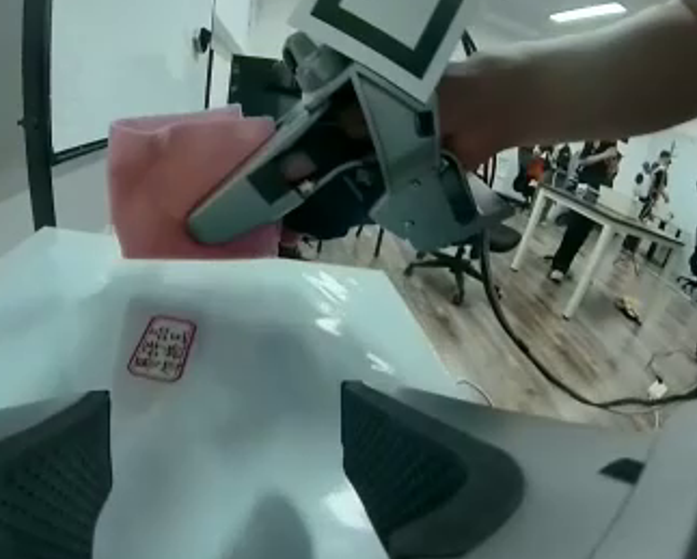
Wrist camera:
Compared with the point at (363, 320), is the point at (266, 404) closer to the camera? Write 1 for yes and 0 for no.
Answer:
1
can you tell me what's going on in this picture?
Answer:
a person's arm is by a grey handheld gripper with a pink cloth at it, over a shiny white surface, with people and tables in the room behind.
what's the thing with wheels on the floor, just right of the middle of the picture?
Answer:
an office chair
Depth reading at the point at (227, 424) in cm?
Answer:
13.1cm.
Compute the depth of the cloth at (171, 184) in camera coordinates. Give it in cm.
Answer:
15.9cm.
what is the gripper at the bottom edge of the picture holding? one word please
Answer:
nothing
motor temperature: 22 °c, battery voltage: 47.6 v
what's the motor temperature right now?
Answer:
22 °c
